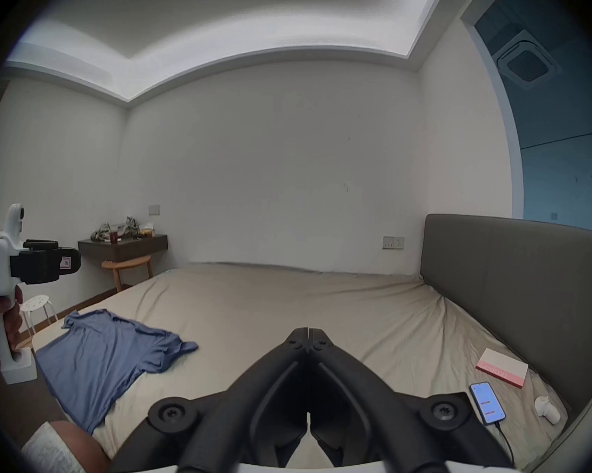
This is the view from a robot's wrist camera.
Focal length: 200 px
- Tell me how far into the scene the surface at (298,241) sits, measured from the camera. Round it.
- 1.5m.
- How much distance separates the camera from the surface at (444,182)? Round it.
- 1.1m.
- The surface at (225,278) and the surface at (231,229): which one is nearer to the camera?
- The surface at (225,278).
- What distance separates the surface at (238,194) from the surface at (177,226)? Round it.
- 0.7m.
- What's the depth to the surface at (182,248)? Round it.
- 1.7m.
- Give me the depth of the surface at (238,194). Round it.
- 1.5m.
